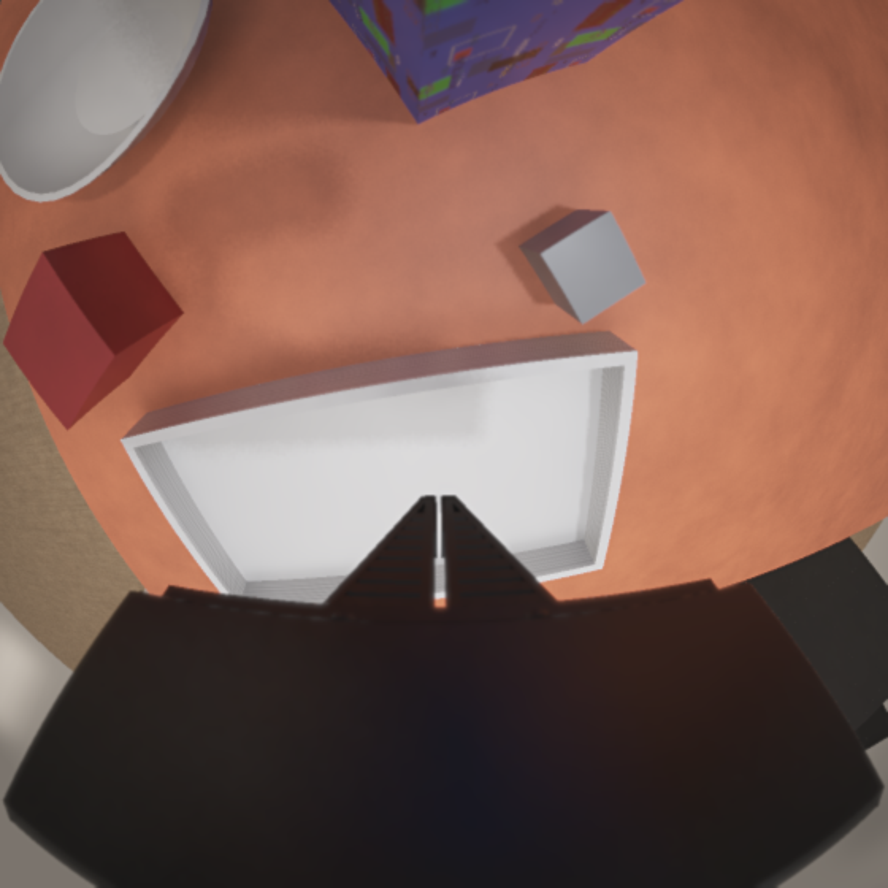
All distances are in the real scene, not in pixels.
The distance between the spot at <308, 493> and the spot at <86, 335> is 4.9 in.
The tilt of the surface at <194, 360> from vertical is 90 deg.
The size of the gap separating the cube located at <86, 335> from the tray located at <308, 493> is 0.8 in.
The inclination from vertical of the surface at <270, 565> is 90 deg.
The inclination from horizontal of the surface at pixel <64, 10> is 60 deg.
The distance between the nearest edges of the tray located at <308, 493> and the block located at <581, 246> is 0.5 in.
